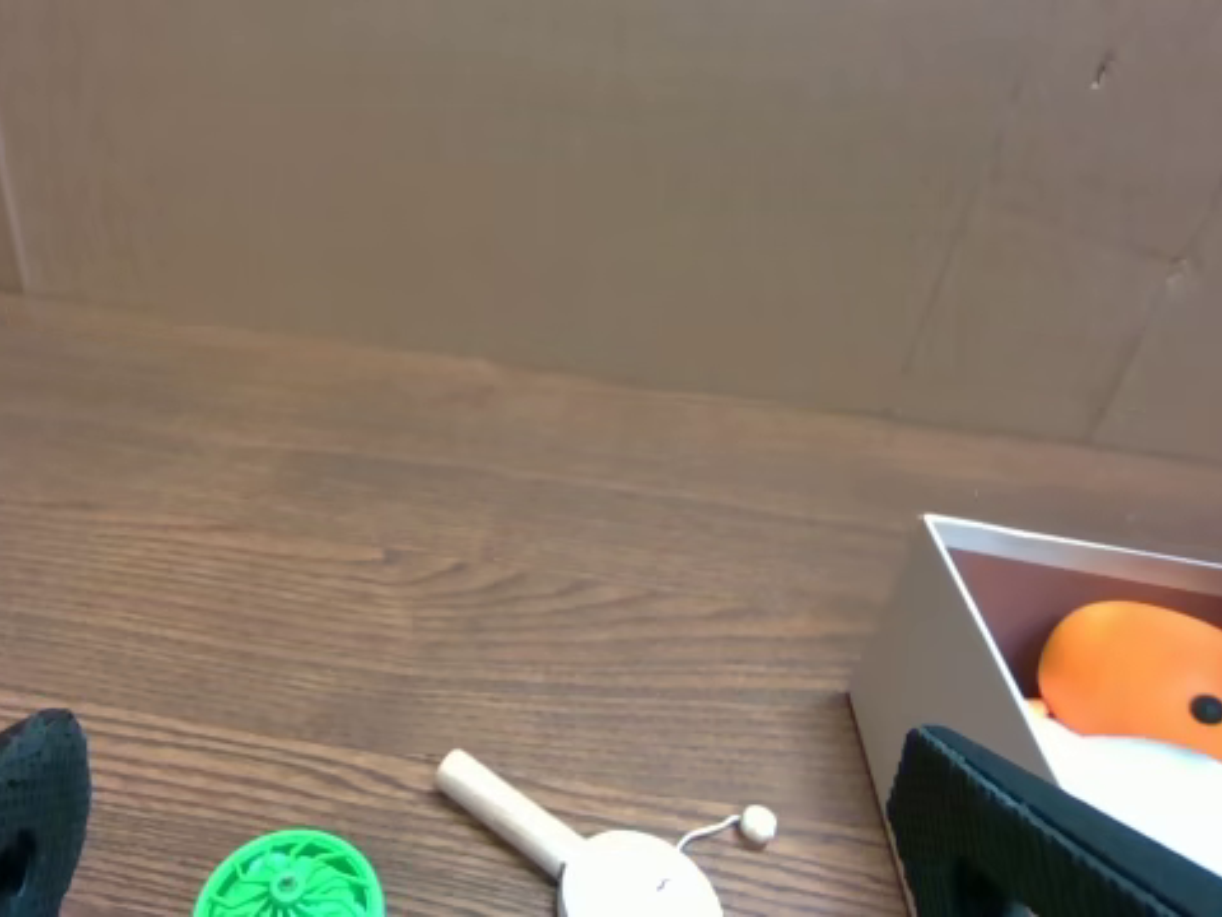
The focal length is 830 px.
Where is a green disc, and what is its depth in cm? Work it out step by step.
Pixel: (299, 874)
Opposite edges: (215, 872), (372, 872)
Apparent size = 372 - 215 = 157 px
Actual size ≈ 4.4 cm
Distance from the camera = focal length · actual size / apparent size = 830 · 4.4 / 157 = 23.3 cm
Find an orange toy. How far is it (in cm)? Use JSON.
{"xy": [1146, 673], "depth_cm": 28.5}
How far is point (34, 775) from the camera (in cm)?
8.4
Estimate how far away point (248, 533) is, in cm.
40.7
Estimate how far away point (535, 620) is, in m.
0.38
